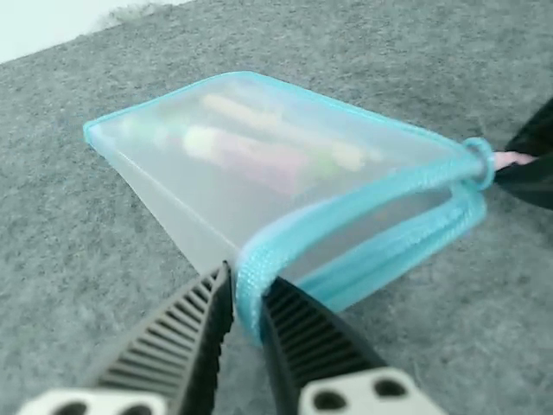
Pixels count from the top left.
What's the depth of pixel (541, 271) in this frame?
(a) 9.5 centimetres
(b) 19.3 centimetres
(b) 19.3 centimetres

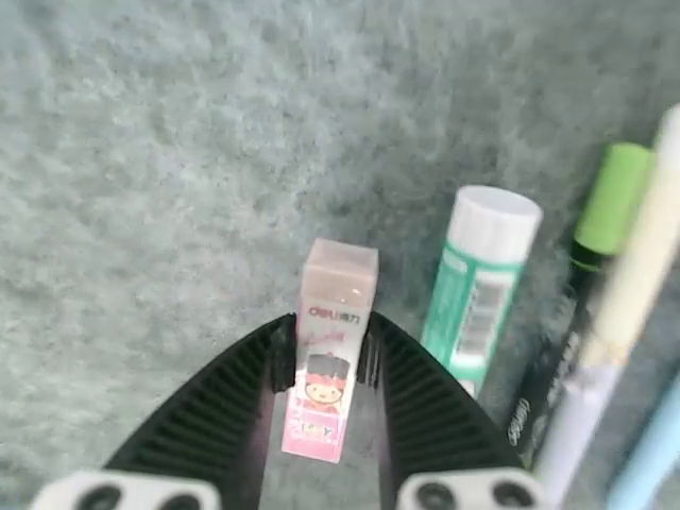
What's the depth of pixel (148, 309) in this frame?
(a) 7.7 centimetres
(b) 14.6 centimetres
(b) 14.6 centimetres

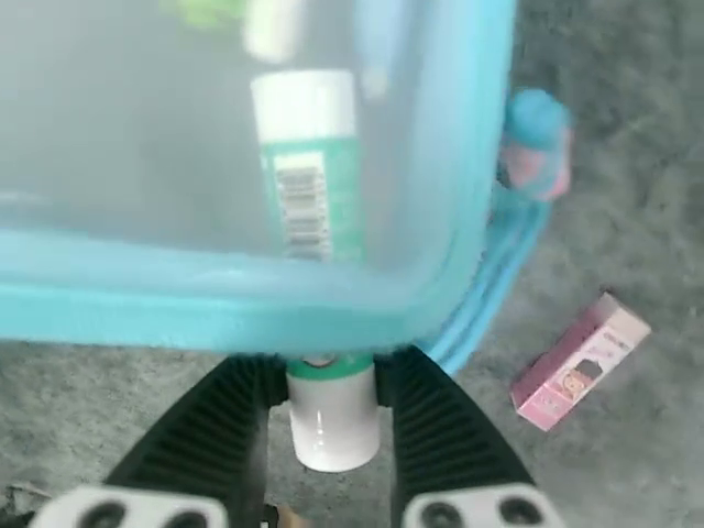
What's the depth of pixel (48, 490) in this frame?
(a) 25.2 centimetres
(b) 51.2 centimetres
(a) 25.2 centimetres

